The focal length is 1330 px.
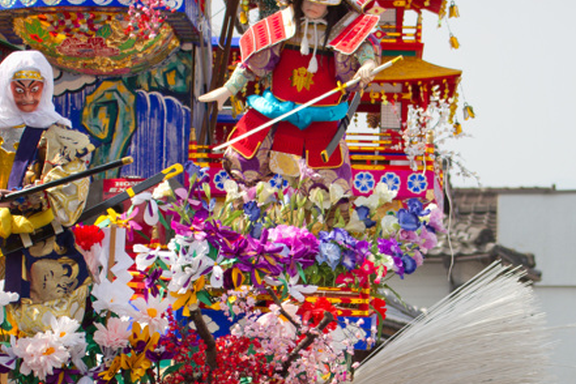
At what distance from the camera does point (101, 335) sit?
26.0 feet

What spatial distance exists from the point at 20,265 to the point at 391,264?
2.39 metres

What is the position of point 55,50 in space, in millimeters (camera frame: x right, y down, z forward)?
(-1670, -1016, 9834)

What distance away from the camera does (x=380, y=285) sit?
8.67 m

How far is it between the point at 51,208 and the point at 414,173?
16.7 ft

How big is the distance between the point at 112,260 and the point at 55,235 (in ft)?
1.37

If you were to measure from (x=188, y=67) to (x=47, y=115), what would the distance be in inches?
107

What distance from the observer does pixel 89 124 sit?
10.2 metres

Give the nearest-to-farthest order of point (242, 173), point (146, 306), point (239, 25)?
point (146, 306), point (242, 173), point (239, 25)

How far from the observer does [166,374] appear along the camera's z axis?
7958mm

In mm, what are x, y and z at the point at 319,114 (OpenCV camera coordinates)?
(231, -563, 9733)

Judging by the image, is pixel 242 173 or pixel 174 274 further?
pixel 242 173

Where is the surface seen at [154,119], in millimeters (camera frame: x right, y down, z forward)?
(-1020, -553, 10399)

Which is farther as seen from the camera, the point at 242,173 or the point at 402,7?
the point at 402,7

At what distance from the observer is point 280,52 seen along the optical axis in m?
9.95

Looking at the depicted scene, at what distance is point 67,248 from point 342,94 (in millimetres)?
2648

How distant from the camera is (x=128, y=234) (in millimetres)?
8892

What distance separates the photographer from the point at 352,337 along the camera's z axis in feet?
27.2

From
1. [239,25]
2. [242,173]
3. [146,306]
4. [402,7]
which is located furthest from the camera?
[402,7]

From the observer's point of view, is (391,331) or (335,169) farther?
(391,331)

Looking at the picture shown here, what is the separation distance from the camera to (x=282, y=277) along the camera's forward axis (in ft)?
27.7

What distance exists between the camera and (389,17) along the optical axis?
14.7 metres

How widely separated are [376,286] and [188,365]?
1.43m
